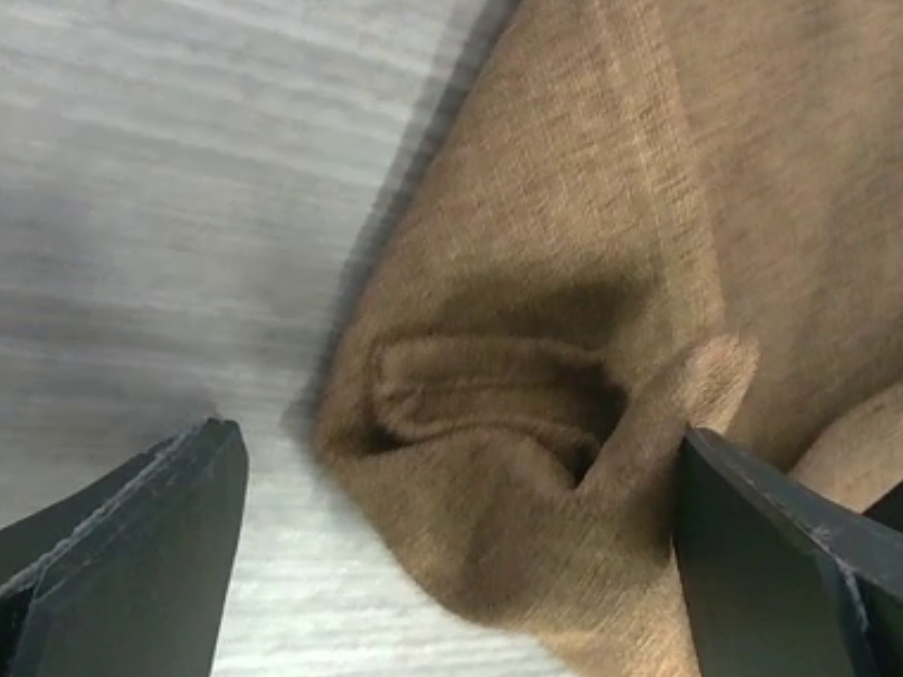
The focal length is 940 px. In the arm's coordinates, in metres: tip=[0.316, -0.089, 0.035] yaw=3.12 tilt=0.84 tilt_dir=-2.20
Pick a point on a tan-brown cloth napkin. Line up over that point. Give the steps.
Tan-brown cloth napkin: at (768, 167)
Going straight down, the gripper lands at: (436, 439)
Offset right in the image ≈ 0.093 m
Offset up in the image ≈ 0.041 m
Image right, in the arm's axes = (cos(yaw), sin(yaw)) = (cos(3.12), sin(3.12)) = (-1.000, 0.022)
Image up, in the arm's axes = (-sin(yaw), cos(yaw)) = (-0.022, -1.000)
Move = offset right * image right + offset up * image up = 0.093 * (-1.000, 0.022) + 0.041 * (-0.022, -1.000) = (-0.094, -0.039) m
Target = tip + move = (0.316, -0.089) + (-0.094, -0.039) = (0.222, -0.128) m
Length of the move = sqrt((-0.094)^2 + (-0.039)^2) = 0.102 m
Already lined up (within 0.02 m)? 0.102 >= 0.02, so no
